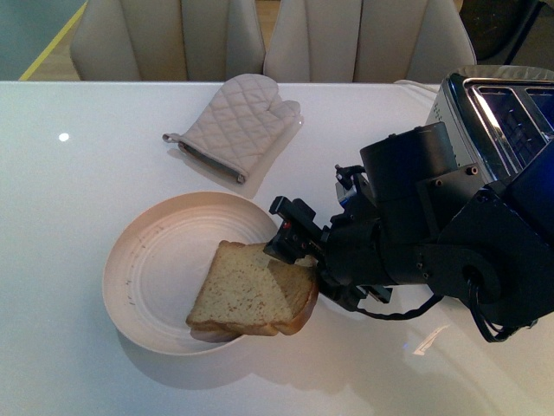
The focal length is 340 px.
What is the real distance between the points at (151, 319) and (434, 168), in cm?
34.8
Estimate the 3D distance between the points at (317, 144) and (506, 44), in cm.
154.3
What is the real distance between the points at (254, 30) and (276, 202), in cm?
62.0
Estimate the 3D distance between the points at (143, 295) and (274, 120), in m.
0.369
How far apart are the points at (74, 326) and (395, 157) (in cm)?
41.1
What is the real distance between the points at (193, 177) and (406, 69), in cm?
63.0
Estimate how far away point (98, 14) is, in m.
0.842
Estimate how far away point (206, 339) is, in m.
0.375
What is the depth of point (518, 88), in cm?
38.6
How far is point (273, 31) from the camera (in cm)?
76.4
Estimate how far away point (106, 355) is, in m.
0.396
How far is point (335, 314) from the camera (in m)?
0.404
